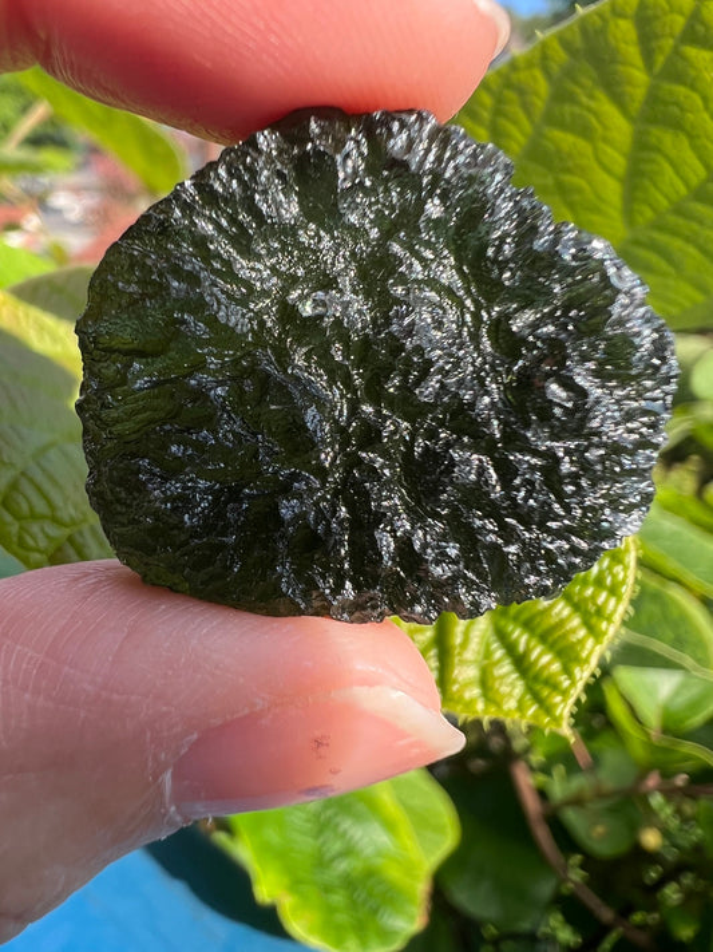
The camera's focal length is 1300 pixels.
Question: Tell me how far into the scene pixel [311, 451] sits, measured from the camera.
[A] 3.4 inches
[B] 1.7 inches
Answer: A

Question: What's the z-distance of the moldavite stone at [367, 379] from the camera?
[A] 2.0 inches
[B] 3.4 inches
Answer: B

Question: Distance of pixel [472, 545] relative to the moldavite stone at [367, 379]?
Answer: 0.5 inches

